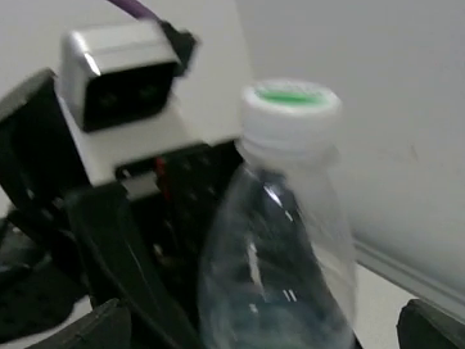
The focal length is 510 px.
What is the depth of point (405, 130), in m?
0.746
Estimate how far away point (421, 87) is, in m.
0.682
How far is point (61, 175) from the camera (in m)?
0.275
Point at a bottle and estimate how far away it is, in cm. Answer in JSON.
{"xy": [278, 270], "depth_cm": 19.1}
